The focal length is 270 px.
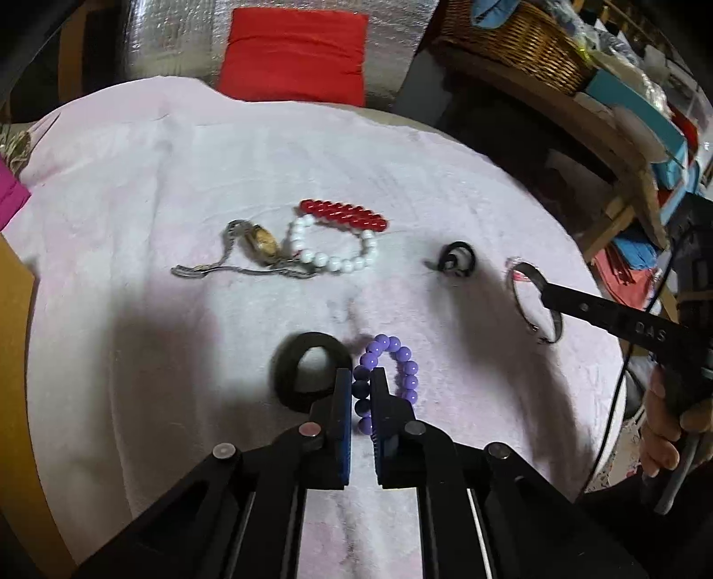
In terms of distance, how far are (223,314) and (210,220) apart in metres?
0.09

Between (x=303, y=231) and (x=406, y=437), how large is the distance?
6.72 inches

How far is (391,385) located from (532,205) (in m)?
0.49

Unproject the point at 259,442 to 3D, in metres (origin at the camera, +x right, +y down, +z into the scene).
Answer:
(-0.049, 0.069, 0.120)

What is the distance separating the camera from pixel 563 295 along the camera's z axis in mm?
154

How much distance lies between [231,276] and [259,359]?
0.06m

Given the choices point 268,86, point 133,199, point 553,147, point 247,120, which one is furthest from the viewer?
point 553,147

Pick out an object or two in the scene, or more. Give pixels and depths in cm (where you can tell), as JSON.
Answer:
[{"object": "pale pink towel", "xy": [178, 178], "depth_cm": 21.2}, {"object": "black ring", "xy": [308, 370]}, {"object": "purple bead bracelet", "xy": [403, 368]}]

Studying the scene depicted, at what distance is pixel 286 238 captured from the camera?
19.6 centimetres

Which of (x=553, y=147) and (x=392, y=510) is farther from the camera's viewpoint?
(x=553, y=147)

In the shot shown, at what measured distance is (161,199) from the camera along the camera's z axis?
0.624 feet

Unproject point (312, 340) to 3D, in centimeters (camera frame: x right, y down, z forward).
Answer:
(-2.6, 2.0, 15.7)

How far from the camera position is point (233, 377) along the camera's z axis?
0.440 ft

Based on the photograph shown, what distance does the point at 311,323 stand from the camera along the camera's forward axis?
16.5 cm

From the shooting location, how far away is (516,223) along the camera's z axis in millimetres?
344

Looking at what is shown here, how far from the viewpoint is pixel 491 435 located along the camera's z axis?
0.15 metres

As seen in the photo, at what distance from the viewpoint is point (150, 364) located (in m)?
0.12

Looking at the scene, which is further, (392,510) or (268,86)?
(268,86)
